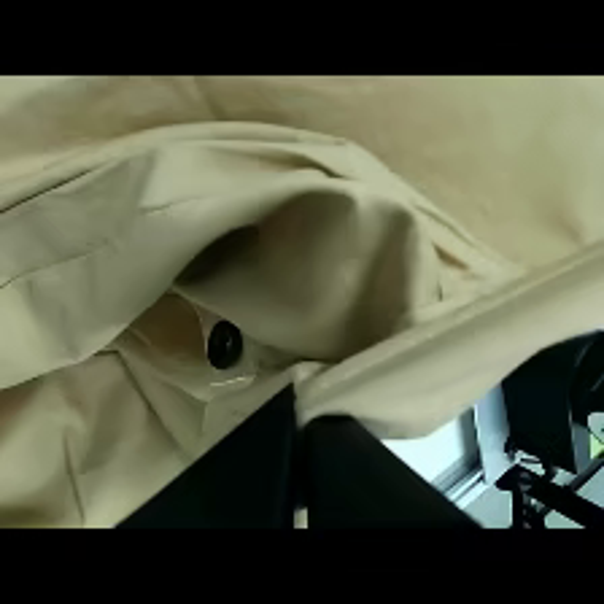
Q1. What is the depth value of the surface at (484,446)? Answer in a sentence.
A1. The depth is 0.632 metres.

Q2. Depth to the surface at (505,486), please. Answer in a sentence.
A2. It's roughly 0.675 metres from the lens.

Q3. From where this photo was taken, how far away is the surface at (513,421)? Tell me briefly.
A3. Roughly 0.647 metres from the viewpoint.

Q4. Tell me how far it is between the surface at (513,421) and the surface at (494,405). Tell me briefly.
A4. Just about 0.036 metres.

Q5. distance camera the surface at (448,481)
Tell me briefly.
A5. 0.614 metres or so.

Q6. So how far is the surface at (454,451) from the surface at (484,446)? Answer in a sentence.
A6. They're about 0.042 metres apart.

